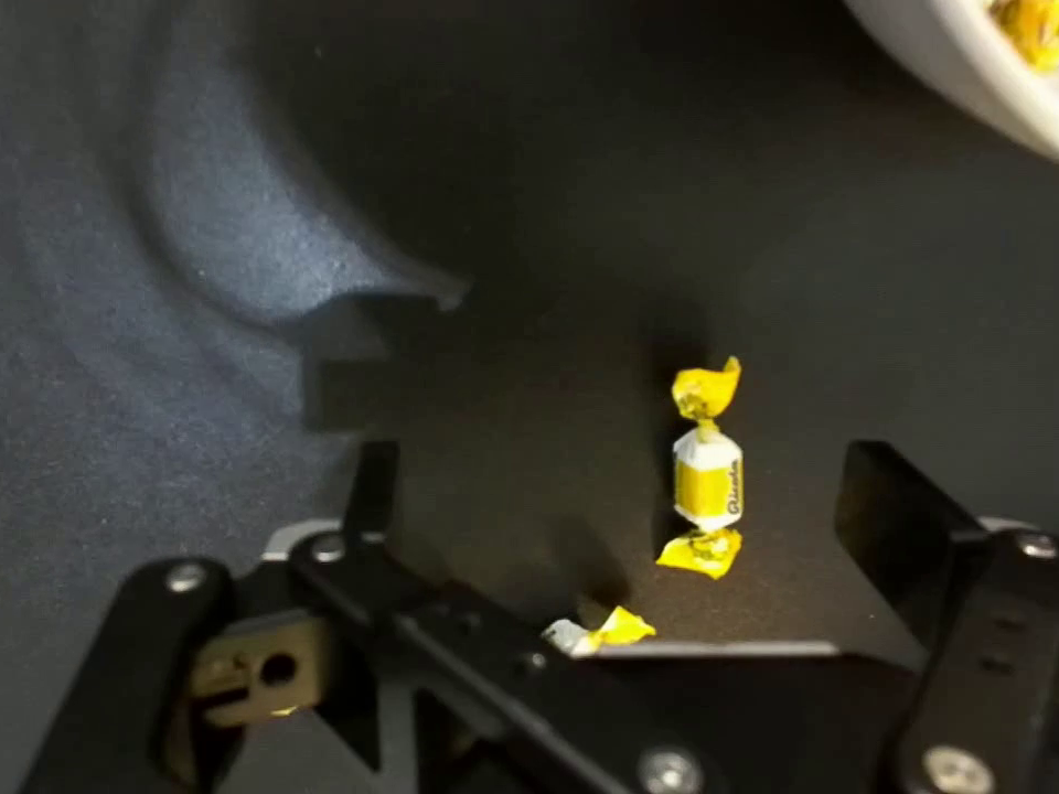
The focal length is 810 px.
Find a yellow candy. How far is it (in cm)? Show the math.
Position in the image: (704, 553)
Edges: (671, 541), (735, 557)
Size in the image = sqrt((735 - 671)^2 + (557 - 541)^2) = 66 px
Real size ≈ 1.7 cm
Distance = focal length * real size / size in the image = 810 * 1.7 / 66 = 20.9 cm
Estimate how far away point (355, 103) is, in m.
0.18
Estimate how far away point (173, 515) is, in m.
0.21
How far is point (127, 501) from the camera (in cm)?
20.6
